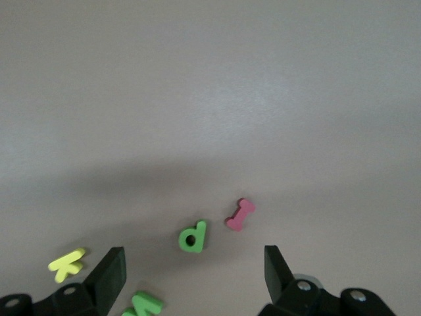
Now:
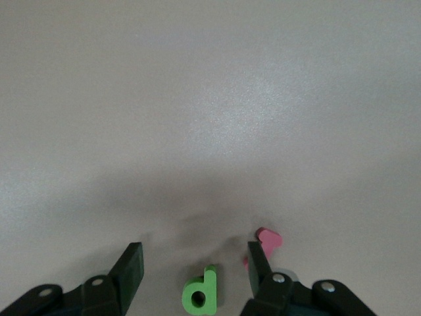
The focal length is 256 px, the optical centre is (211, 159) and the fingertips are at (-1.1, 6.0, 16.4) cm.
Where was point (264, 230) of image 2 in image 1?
[244, 199]
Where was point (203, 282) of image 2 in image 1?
[196, 229]
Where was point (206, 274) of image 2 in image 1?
[198, 224]
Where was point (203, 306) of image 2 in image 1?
[193, 245]
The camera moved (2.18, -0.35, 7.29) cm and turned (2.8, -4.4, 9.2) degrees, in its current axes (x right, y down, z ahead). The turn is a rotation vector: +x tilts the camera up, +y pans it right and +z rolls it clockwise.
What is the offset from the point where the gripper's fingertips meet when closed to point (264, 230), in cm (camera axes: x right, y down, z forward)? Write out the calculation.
In image 1: (244, 199)
Lens distortion: small
Without the rotation = (244, 199) rotated by (-2.8, 4.4, -9.2) degrees = (272, 205)
Disparity in y = 205 - 230 = -25 px
Pixels from centre = 205 - 159 = 46 px
Depth = (focal length * move down - pixels from centre * move ahead) / disparity = (256 * (-0.35) - 46 * 7.29) / (-25) = (-89.6 - 335.34) / (-25) = -424.94 / (-25) = 17.0 cm
Right of the camera = (x - centre x) * depth / focal length = (264 - 211) * 17.0 / 256 = 3.5 cm
Down from the camera = (y - centre y) * depth / focal length = (230 - 159) * 17.0 / 256 = 4.7 cm
Offset = (right, down, depth) - fingertips = (3.5, 4.7, 17.0) - (-1.1, 6.0, 16.4) = (4.6, -1.3, 0.6) cm
If I closed now, would that point be between the fingertips? maybe
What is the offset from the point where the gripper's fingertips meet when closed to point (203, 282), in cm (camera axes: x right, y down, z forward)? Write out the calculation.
In image 1: (196, 229)
Lens distortion: small
Without the rotation = (196, 229) rotated by (-2.8, 4.4, -9.2) degrees = (228, 243)
Disparity in y = 243 - 282 = -39 px
Pixels from centre = 243 - 159 = 84 px
Depth = (focal length * move down - pixels from centre * move ahead) / disparity = (256 * (-0.35) - 84 * 7.29) / (-39) = (-89.6 - 612.36) / (-39) = -701.96 / (-39) = 18.0 cm
Right of the camera = (x - centre x) * depth / focal length = (203 - 211) * 18.0 / 256 = -0.6 cm
Down from the camera = (y - centre y) * depth / focal length = (282 - 159) * 18.0 / 256 = 8.6 cm
Offset = (right, down, depth) - fingertips = (-0.6, 8.6, 18.0) - (-1.1, 6.0, 16.4) = (0.5, 2.6, 1.6) cm
If I closed now, would that point be between the fingertips? no
